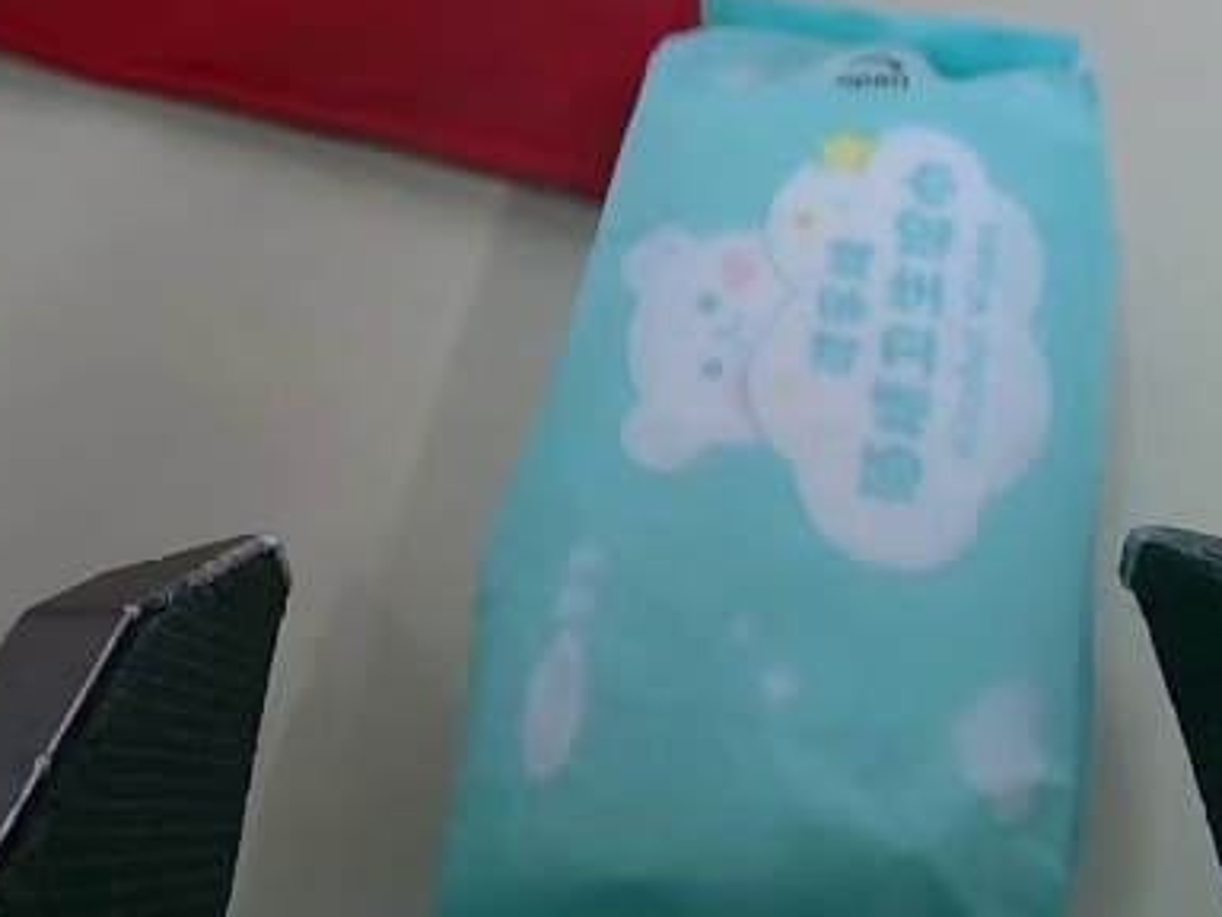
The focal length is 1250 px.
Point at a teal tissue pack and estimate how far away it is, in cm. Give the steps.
Pixel: (825, 574)
Endpoints: (490, 533), (1092, 614)
Apparent span = √((1092 - 490)² + (614 - 533)²) = 607 px
True span ≈ 4.8 cm
Depth = focal length × true span / apparent span = 1250 × 4.8 / 607 = 9.9 cm
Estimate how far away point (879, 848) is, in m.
0.084
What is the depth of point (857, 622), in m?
0.093
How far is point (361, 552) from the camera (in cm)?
11.6
